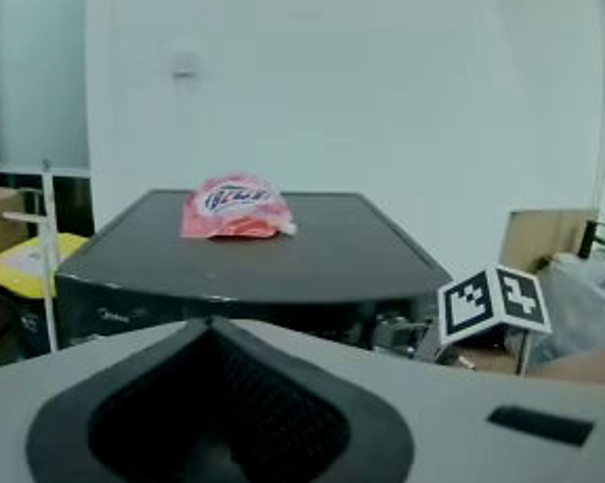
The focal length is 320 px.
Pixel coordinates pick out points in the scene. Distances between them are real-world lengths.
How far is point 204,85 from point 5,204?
106.0 cm

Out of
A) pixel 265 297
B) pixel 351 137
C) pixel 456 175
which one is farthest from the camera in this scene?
pixel 456 175

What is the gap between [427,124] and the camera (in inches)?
45.29

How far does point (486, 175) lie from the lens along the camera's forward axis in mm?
1280

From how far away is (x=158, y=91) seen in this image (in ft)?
3.07

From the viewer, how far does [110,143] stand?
0.95 meters

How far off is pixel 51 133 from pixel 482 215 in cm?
203.3

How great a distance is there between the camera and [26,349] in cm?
95.5

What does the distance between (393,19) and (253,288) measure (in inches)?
41.81

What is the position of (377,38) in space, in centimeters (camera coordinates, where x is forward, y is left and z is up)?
(99.3, -29.9, 67.7)

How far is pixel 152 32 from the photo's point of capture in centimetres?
84.4

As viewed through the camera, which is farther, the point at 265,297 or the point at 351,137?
the point at 351,137

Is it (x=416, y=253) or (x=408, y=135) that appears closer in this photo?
(x=416, y=253)

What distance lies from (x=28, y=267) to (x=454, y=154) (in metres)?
1.61

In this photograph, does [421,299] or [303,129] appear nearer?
[421,299]

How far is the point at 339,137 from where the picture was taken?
111.3 cm

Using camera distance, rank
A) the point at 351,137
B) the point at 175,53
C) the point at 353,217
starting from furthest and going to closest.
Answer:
the point at 351,137, the point at 175,53, the point at 353,217

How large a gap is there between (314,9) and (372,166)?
595 millimetres

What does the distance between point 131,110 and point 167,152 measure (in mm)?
207

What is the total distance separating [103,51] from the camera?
81.5 cm

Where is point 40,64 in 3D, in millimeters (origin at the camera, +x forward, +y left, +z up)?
(1024, 1244, 837)

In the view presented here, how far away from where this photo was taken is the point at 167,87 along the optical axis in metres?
0.93

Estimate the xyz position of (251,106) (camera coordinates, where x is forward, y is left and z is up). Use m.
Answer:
(1.015, 0.160, 0.460)
